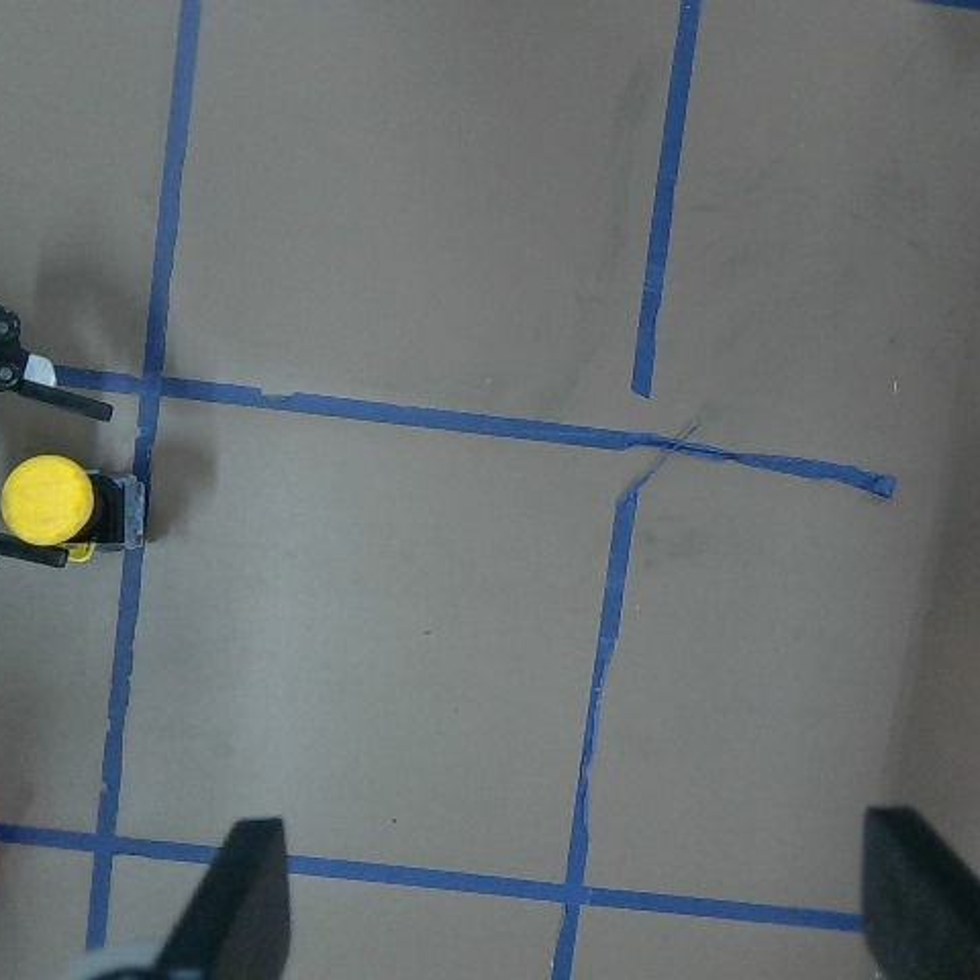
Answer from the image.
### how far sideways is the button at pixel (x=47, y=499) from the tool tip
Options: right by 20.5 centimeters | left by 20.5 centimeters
left by 20.5 centimeters

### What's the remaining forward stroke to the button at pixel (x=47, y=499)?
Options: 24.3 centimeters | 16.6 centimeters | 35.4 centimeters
24.3 centimeters

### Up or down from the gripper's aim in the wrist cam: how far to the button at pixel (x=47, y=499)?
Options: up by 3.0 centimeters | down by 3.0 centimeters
up by 3.0 centimeters

